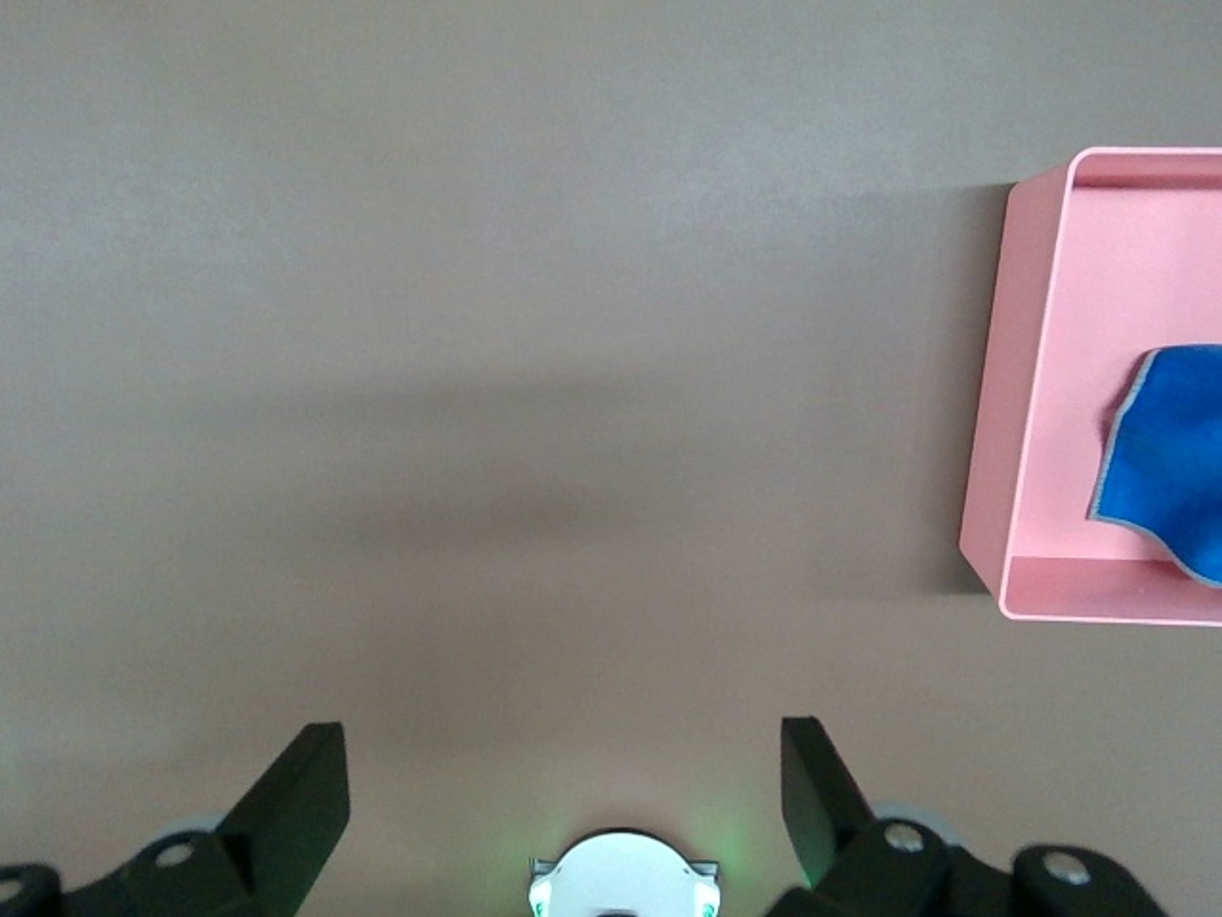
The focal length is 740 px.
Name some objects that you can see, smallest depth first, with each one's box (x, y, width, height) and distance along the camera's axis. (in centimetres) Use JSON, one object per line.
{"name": "pink plastic bin", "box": [960, 147, 262, 480], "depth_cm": 56.0}
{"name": "blue cloth", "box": [1090, 344, 132, 242], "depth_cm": 56.7}

